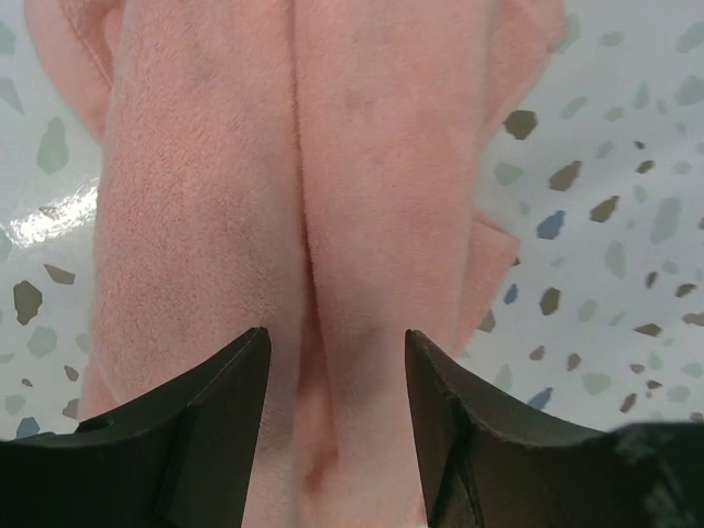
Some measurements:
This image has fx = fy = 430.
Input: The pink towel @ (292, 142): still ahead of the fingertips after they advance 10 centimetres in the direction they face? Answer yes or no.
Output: no
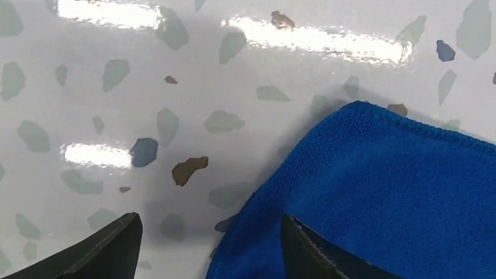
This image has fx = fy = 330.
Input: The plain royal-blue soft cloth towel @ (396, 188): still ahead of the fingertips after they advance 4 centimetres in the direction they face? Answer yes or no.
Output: no
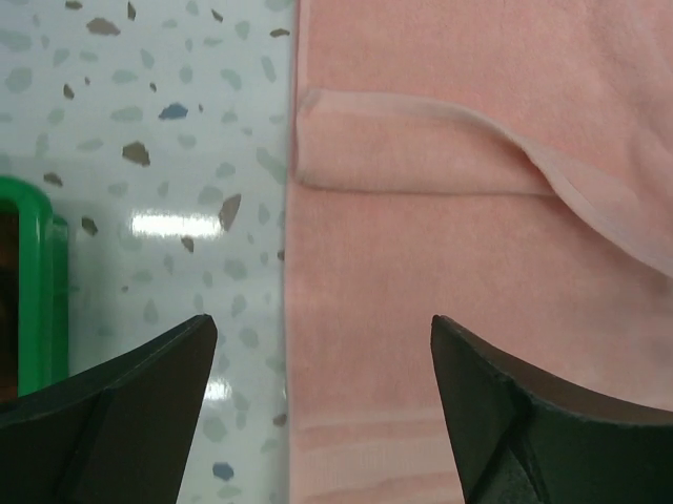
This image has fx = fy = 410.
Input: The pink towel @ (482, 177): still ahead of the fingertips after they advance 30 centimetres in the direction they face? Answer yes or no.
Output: no
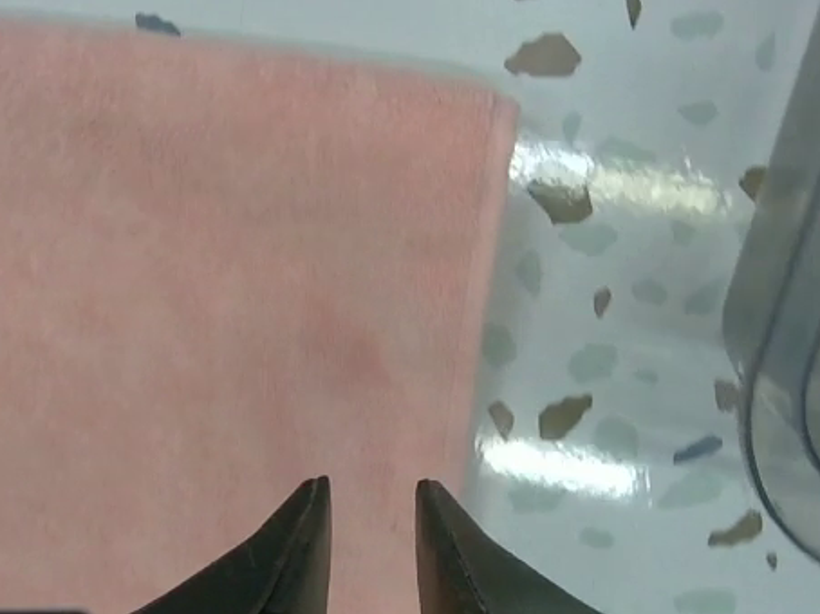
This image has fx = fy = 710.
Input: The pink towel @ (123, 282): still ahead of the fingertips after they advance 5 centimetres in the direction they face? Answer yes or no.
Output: yes
